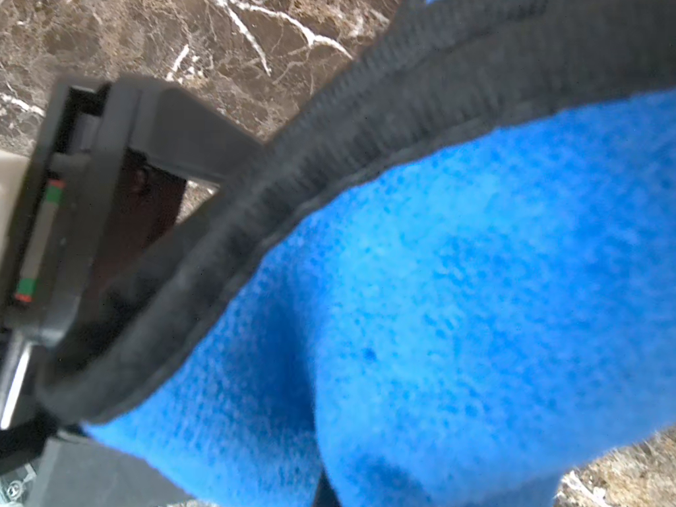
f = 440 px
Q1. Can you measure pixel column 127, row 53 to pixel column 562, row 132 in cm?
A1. Between pixel column 127, row 53 and pixel column 562, row 132, the distance is 46.8 cm.

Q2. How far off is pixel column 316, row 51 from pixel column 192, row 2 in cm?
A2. The distance separating pixel column 192, row 2 and pixel column 316, row 51 is roughly 13.8 cm.

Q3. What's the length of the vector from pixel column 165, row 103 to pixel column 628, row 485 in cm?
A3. Between pixel column 165, row 103 and pixel column 628, row 485, the distance is 32.6 cm.

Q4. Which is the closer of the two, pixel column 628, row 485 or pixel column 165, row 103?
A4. Of pixel column 165, row 103 and pixel column 628, row 485, the one nearer the lens is pixel column 165, row 103.

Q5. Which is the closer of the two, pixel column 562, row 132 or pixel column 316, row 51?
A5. Measured from the camera, the closer of pixel column 562, row 132 and pixel column 316, row 51 is pixel column 562, row 132.

